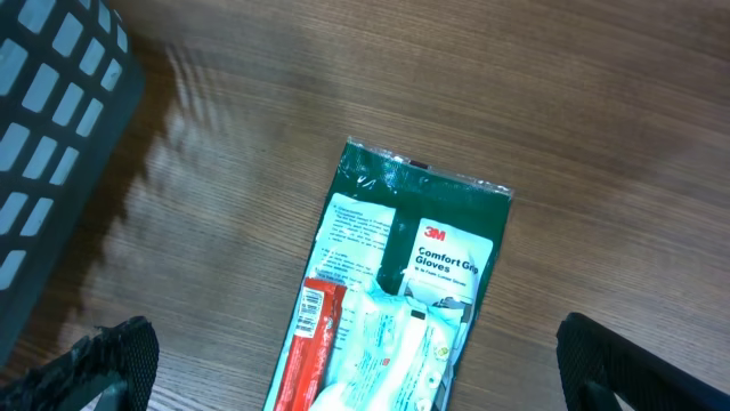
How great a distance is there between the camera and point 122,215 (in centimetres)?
29.2

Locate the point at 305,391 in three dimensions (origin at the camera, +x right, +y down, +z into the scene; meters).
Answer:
(-0.041, 0.126, 0.251)

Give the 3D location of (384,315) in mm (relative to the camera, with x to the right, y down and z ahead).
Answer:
(13, 75, 253)

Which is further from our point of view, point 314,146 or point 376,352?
point 314,146

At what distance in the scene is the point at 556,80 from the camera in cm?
32.3

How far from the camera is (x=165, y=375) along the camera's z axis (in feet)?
0.897

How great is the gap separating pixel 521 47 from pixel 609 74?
0.268ft

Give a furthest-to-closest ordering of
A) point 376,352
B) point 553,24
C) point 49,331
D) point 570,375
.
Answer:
point 553,24, point 49,331, point 376,352, point 570,375

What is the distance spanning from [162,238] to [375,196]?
0.560 feet

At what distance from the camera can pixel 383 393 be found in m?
0.247

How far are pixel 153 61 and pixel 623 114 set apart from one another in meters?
0.409

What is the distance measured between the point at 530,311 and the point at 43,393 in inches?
11.70

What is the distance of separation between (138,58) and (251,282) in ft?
0.706

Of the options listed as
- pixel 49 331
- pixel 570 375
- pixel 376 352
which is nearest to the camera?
pixel 570 375

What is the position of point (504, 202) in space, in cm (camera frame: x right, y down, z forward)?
(11.4, -0.3, 30.2)

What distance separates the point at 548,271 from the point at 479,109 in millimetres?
145

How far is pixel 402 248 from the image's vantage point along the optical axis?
0.920ft

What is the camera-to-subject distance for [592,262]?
297mm

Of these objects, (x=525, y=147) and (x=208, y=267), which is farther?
(x=525, y=147)

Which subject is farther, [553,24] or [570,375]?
[553,24]

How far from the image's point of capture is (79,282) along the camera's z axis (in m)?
0.282

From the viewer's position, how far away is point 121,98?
277 millimetres

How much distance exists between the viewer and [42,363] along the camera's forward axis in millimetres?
272
